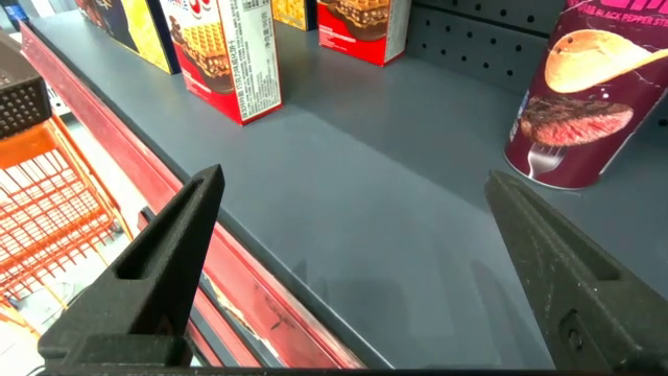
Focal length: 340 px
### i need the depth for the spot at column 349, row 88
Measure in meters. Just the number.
0.367

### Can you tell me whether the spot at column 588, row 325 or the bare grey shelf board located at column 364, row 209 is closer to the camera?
spot at column 588, row 325

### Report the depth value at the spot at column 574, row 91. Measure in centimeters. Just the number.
21.3

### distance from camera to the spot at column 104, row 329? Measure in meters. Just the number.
0.063

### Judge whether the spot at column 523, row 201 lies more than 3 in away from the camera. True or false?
True

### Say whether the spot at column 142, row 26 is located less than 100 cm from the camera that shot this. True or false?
True

